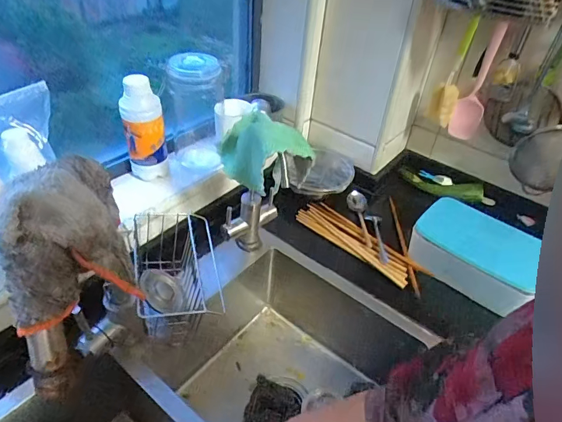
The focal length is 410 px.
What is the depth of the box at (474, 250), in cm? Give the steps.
Edges: (413, 227), (536, 285)
Physical span ≈ 24.8 cm
Span in pixels = √((536 - 413)² + (285 - 227)²) = 136 px
Distance from the camera = focal length · physical span / span in pixels = 410 · 24.8 / 136 = 74.8 cm
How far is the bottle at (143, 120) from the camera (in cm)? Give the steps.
Edges: (133, 74), (155, 179)
Physical span ≈ 18.7 cm
Span in pixels = √((155 - 133)² + (179 - 74)²) = 107 px
Distance from the camera = focal length · physical span / span in pixels = 410 · 18.7 / 107 = 71.7 cm
